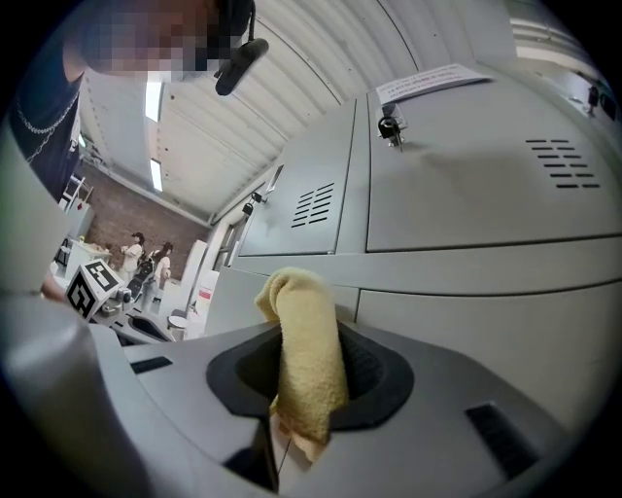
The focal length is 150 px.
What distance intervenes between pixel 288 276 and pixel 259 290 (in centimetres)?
11.3

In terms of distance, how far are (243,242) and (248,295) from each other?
0.17 meters

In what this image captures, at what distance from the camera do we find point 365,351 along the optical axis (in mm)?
62

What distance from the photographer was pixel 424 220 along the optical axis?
96 mm

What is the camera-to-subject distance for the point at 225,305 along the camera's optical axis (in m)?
0.23

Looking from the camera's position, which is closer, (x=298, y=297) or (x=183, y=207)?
(x=298, y=297)

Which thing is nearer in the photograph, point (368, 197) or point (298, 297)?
point (298, 297)

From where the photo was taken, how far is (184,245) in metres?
3.58

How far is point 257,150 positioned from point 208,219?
3.40 m

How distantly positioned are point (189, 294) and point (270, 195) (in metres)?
3.91

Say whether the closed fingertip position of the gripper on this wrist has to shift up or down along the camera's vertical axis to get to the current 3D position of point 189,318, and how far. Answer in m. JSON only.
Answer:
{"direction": "down", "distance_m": 0.667}

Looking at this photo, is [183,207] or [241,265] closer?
[241,265]

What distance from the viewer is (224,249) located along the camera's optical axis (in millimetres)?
3289

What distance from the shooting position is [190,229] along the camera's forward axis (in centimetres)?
372.6

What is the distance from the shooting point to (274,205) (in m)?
0.29

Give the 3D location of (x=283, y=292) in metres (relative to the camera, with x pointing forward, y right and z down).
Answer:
(0.093, -0.019, 0.030)

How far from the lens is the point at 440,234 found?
84 millimetres

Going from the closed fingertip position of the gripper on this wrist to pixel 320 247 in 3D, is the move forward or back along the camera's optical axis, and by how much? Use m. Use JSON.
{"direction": "forward", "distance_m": 0.050}

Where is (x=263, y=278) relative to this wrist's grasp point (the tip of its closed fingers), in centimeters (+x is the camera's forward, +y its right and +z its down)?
(8.3, -5.9, -1.1)

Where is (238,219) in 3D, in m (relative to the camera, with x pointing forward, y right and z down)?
(3.251, -1.768, -0.670)

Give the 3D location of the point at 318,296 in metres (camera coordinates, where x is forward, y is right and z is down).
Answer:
(0.091, 0.004, 0.031)

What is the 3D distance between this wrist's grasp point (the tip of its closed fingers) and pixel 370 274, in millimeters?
61

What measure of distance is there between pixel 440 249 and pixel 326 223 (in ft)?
0.38

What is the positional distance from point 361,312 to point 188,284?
4066mm

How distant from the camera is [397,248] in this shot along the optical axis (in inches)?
4.06

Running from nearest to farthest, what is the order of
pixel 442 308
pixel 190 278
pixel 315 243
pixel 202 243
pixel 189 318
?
pixel 442 308, pixel 315 243, pixel 189 318, pixel 190 278, pixel 202 243

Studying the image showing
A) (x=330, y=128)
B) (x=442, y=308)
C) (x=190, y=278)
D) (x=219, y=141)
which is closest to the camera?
(x=442, y=308)
